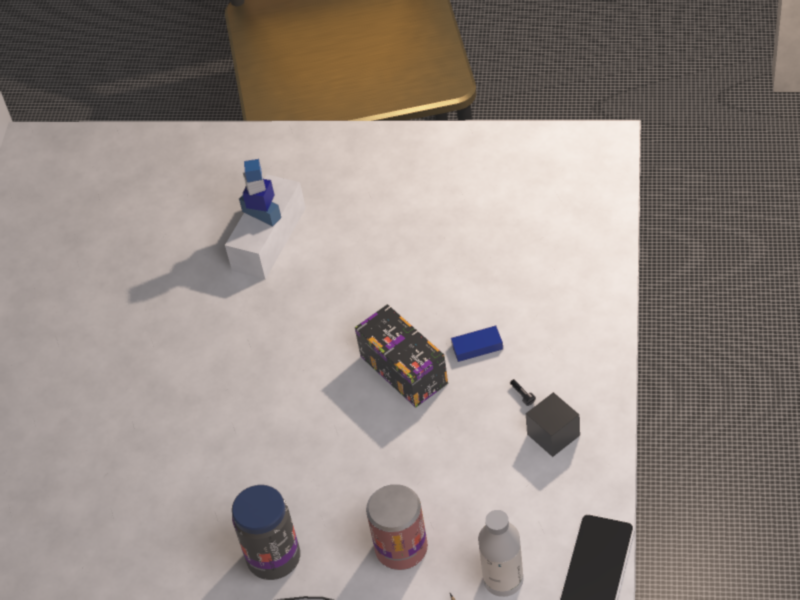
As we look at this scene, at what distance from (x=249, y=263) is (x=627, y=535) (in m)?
0.752

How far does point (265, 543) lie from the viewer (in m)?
2.227

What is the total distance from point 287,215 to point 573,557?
755 millimetres

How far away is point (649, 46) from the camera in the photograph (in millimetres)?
3803

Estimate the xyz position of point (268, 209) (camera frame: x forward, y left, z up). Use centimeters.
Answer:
(261.8, 20.6, 14.2)

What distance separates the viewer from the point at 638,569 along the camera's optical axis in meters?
2.969

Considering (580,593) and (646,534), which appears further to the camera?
(646,534)

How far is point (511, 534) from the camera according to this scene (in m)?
2.170

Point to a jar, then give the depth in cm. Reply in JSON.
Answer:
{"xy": [265, 532], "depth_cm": 221.2}

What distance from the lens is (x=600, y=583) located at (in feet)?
7.361

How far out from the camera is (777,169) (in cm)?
353.0

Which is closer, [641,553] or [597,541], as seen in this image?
[597,541]

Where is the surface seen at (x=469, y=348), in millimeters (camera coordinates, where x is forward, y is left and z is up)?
(2502, -104, -73)

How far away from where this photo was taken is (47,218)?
2.784m

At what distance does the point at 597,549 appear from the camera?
2277 mm

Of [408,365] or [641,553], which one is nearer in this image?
[408,365]

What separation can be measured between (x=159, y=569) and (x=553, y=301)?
0.720m

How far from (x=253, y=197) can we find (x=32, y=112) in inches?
57.07
